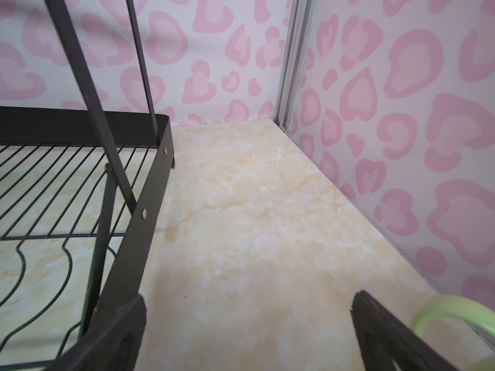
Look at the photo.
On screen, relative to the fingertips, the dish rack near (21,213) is higher.
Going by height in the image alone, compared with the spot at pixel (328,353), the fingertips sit higher.
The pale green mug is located 0.11 metres from the end effector's fingertips.
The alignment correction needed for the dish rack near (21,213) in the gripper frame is 0.24 metres left and 0.03 metres down.
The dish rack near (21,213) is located 0.27 metres from the end effector's fingertips.
